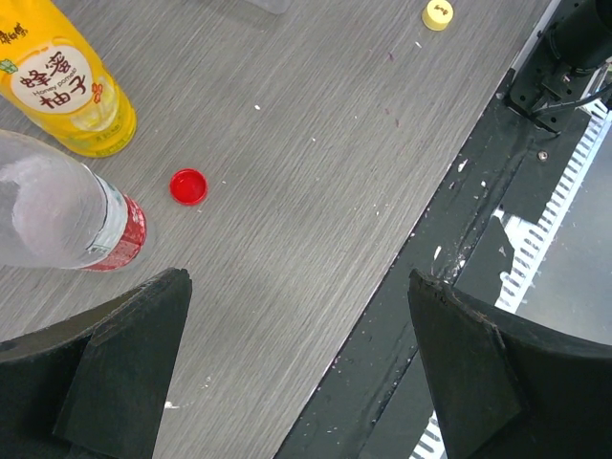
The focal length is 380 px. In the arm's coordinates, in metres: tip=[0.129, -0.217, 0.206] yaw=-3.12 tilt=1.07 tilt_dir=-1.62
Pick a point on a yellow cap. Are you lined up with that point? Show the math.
Yellow cap: pixel (439, 14)
Spot straight below the gripper: (275, 291)
Gap right in the picture ≈ 0.167 m
Gap up in the picture ≈ 0.285 m
Picture right, in the arm's axes = (cos(yaw), sin(yaw)) = (cos(-3.12), sin(-3.12)) = (-1.000, -0.022)
Picture up, in the arm's axes = (-sin(yaw), cos(yaw)) = (0.022, -1.000)
Move = gap right × picture right + gap up × picture up = 0.167 × (-1.000, -0.022) + 0.285 × (0.022, -1.000) = (-0.161, -0.289) m
Goal = tip + move = (0.129, -0.217) + (-0.161, -0.289) = (-0.032, -0.506) m
Distance to move = √((-0.161)² + (-0.289)²) = 0.331 m
Lined up (within 0.02 m)? 0.331 ≥ 0.02, so no
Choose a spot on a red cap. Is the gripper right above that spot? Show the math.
Red cap: pixel (188, 186)
Spot straight below the gripper: (275, 291)
Gap right in the picture ≈ -0.079 m
Gap up in the picture ≈ 0.092 m
Picture right, in the arm's axes = (cos(yaw), sin(yaw)) = (cos(-3.12), sin(-3.12)) = (-1.000, -0.022)
Picture up, in the arm's axes = (-sin(yaw), cos(yaw)) = (0.022, -1.000)
Move = gap right × picture right + gap up × picture up = -0.079 × (-1.000, -0.022) + 0.092 × (0.022, -1.000) = (0.081, -0.090) m
Goal = tip + move = (0.129, -0.217) + (0.081, -0.090) = (0.210, -0.307) m
Distance to move = √(0.081² + (-0.090)²) = 0.121 m
Lined up (within 0.02 m)? 0.121 ≥ 0.02, so no
